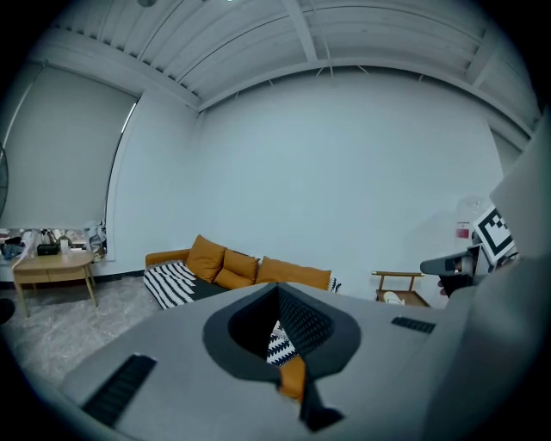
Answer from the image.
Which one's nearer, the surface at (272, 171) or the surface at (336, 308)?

the surface at (336, 308)

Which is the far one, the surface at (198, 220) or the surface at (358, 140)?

the surface at (198, 220)

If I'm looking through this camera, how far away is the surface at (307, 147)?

1004 mm

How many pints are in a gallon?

Eight pints

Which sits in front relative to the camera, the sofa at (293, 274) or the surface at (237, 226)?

the sofa at (293, 274)

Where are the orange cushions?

The orange cushions are on the sofa against the wall.

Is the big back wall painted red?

No, the back wall is a pale, whitish colour.

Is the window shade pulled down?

Yes, nearly all the way.

